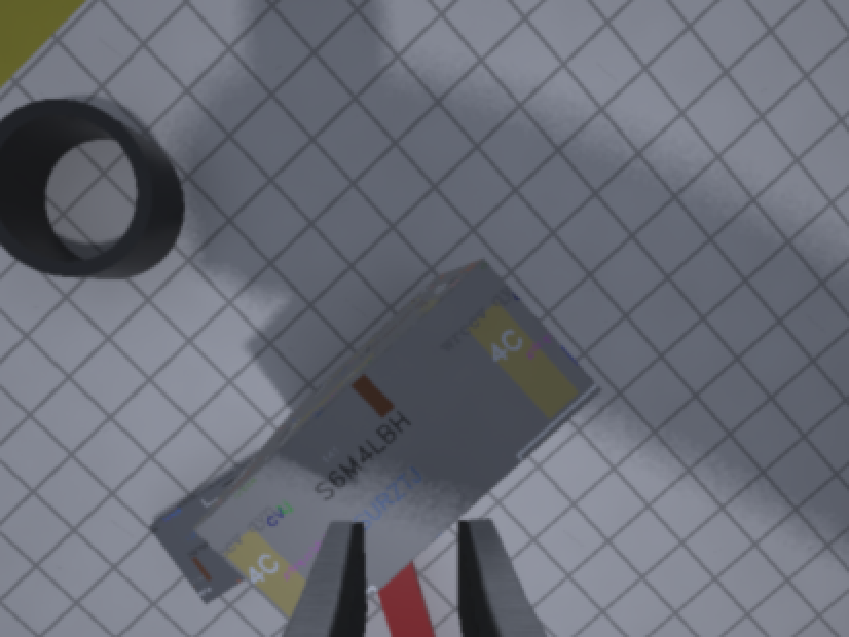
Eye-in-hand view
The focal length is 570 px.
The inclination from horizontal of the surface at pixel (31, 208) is 90°.
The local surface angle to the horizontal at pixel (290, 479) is 0°.
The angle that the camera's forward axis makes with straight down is 4°.
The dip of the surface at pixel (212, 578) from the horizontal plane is 0°.
